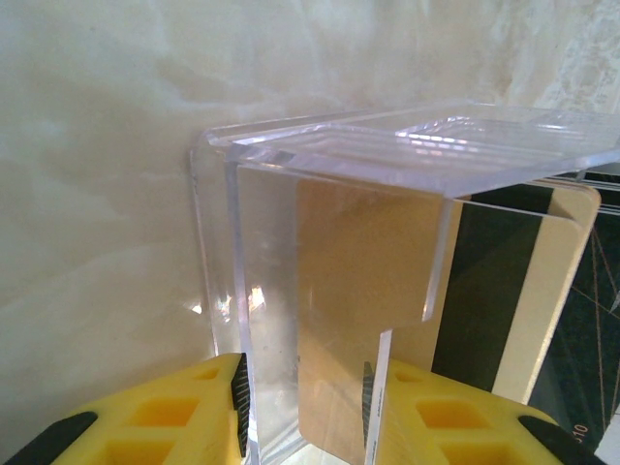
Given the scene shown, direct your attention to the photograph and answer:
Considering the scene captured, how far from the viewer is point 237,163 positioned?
0.083 m

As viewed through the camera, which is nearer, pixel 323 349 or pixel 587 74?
pixel 323 349

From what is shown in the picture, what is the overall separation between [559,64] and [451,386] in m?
0.227

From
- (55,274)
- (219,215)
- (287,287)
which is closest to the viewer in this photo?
(55,274)

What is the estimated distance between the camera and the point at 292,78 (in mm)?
86

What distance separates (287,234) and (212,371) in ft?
0.121

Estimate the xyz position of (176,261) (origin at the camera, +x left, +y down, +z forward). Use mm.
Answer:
(27, 5, 81)

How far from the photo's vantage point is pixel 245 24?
0.074 metres

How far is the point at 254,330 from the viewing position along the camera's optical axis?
10.4cm

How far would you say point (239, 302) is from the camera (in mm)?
95

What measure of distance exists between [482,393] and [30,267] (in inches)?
3.24

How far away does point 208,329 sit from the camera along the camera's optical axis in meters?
0.093

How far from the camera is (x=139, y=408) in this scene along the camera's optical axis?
6.7 centimetres

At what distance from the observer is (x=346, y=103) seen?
0.334 feet

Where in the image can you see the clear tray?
(407, 145)

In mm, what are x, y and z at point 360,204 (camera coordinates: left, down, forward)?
(-11, -6, 74)

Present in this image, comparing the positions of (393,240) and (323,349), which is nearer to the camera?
(393,240)
